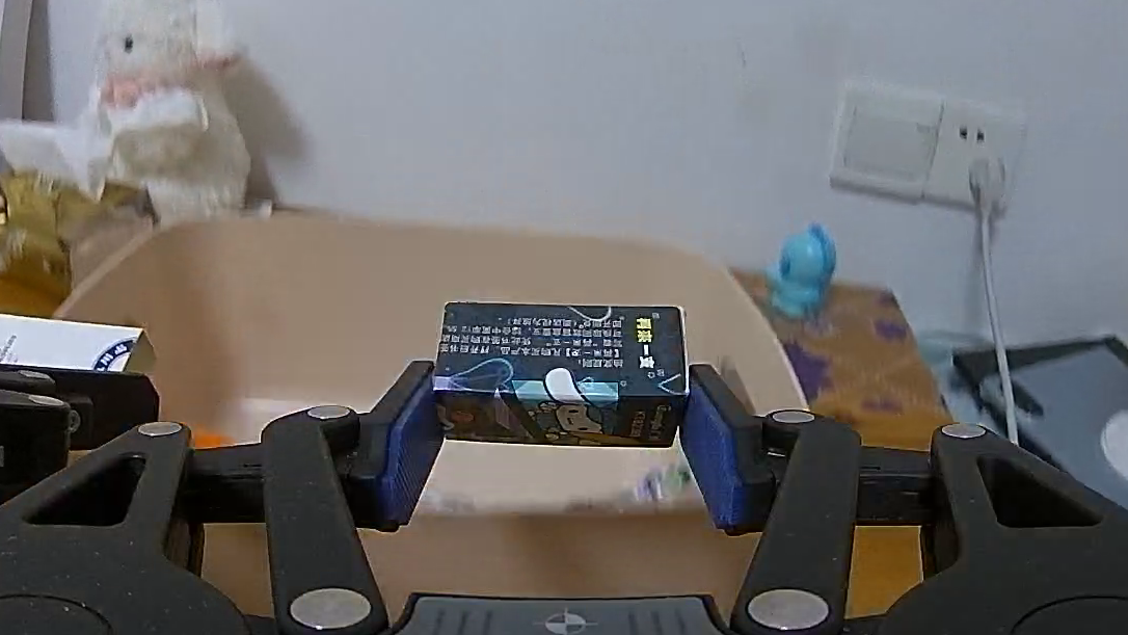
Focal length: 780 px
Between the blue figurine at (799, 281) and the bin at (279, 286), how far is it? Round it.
~37 cm.
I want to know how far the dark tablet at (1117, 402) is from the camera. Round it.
~50 cm.
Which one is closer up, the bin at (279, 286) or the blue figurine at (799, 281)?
The bin.
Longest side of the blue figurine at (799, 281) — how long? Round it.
~7 cm.
